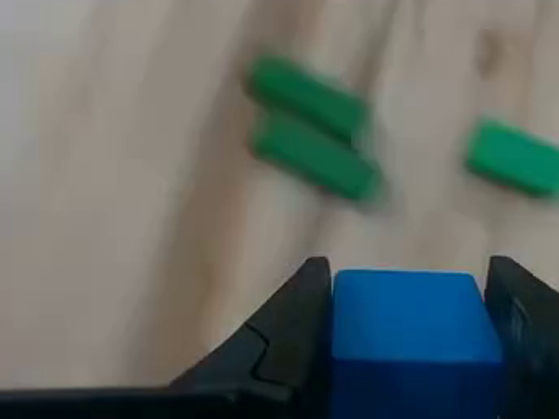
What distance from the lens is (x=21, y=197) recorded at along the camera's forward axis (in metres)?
0.29

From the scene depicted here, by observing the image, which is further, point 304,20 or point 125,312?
point 304,20

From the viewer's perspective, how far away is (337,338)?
8.2 centimetres

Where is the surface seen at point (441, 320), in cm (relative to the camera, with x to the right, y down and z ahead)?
(2.7, 1.9, 8.5)

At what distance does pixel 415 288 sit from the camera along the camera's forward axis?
0.307ft

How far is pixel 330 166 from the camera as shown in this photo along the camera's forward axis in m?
0.28

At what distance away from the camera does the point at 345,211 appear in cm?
29.4

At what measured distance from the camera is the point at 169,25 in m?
0.31

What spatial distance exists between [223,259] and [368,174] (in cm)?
8.9

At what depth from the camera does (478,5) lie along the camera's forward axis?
32.4cm

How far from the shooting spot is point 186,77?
0.996ft

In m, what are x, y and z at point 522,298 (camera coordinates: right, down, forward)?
(0.039, 0.014, 0.080)

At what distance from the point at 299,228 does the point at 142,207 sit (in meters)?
0.08

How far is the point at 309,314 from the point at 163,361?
0.700 ft

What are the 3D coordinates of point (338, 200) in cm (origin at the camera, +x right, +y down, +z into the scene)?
(3.4, -0.5, 29.5)

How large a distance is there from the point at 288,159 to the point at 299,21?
92mm

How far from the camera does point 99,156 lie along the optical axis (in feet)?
0.96

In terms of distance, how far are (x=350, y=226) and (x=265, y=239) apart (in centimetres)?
4.7

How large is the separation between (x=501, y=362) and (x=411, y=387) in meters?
0.01
